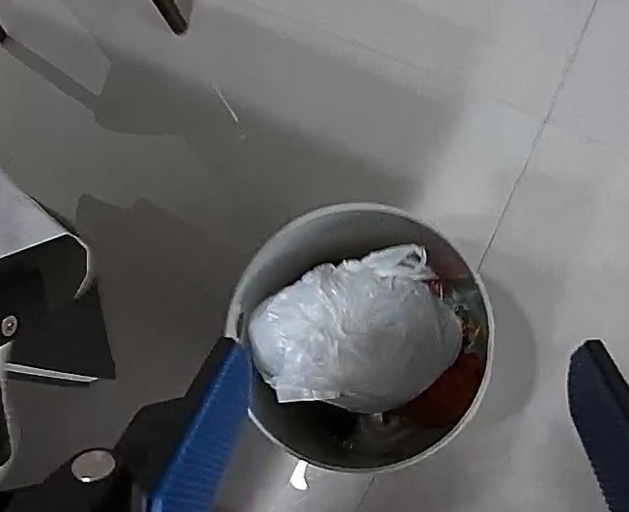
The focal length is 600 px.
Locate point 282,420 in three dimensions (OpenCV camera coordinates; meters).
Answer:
(-0.033, 0.155, 0.551)

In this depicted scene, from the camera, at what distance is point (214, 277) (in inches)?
31.47

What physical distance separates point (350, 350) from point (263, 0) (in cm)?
63.9

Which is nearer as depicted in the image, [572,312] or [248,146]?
[572,312]

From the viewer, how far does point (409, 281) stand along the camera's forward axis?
546 millimetres

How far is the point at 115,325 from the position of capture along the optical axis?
32.00 inches

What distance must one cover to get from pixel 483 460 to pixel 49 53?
97.3cm

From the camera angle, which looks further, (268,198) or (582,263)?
(268,198)

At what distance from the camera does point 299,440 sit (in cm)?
52.6

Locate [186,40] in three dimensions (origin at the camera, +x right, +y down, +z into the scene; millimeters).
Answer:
(-217, -344, 915)

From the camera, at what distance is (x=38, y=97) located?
95.8 centimetres

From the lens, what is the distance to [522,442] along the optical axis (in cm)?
66.3

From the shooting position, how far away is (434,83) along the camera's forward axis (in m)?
0.804

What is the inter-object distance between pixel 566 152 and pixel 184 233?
0.537 metres

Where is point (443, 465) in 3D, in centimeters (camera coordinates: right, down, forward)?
(14.8, 25.4, 67.8)

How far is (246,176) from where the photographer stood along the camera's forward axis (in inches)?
32.56

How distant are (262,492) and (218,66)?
0.617m

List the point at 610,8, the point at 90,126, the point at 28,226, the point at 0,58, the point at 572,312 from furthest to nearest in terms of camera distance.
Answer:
the point at 0,58 → the point at 90,126 → the point at 610,8 → the point at 572,312 → the point at 28,226

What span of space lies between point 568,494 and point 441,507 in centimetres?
15.5

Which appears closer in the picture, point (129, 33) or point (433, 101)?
point (433, 101)

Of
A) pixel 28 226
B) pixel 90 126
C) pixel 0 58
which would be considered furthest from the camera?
pixel 0 58

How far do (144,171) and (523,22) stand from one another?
0.610 meters

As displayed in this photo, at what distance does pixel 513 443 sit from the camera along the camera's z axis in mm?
665
